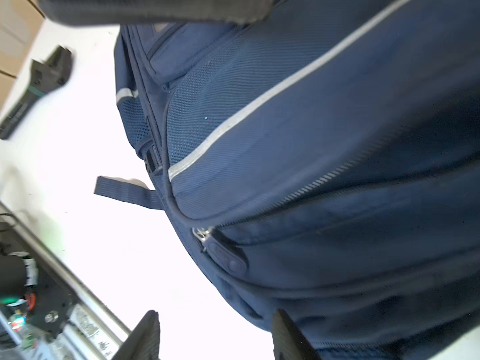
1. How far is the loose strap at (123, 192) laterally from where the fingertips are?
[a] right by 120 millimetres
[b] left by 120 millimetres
[b] left by 120 millimetres
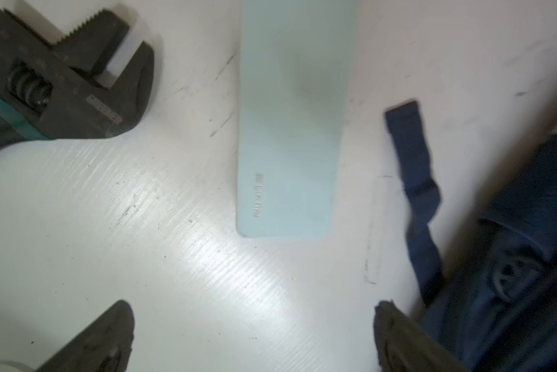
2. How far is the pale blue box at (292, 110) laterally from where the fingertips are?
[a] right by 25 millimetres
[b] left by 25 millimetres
[a] right by 25 millimetres
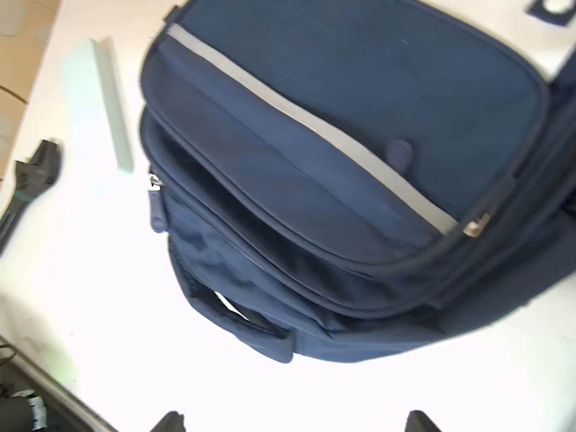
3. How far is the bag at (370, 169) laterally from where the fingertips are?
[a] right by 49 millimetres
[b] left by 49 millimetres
[a] right by 49 millimetres
